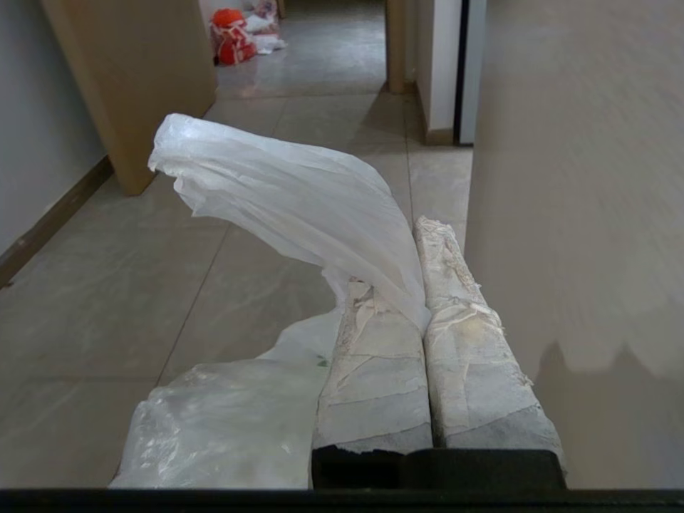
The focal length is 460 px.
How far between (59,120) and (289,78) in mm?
1423

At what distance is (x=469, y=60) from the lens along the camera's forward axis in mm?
1662

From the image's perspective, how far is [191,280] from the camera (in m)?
1.346

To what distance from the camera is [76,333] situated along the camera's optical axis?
121.4cm

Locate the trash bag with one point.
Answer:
[297, 206]

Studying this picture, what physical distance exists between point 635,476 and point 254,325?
1014mm

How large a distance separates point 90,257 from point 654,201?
61.76 inches

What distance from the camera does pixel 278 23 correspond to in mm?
3956

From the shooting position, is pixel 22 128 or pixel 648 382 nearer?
pixel 648 382

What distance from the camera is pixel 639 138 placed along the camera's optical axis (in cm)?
22.5

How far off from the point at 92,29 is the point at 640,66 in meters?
1.707

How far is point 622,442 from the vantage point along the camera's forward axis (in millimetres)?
252

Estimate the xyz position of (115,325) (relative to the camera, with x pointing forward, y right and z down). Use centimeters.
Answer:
(122.1, -58.2, 17.9)

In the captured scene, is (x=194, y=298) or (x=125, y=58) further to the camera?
(x=125, y=58)

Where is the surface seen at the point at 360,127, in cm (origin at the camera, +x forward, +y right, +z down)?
(211.6, 8.4, -58.6)

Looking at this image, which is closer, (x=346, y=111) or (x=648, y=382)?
(x=648, y=382)

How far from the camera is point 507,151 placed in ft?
1.591

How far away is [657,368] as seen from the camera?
21.6 centimetres
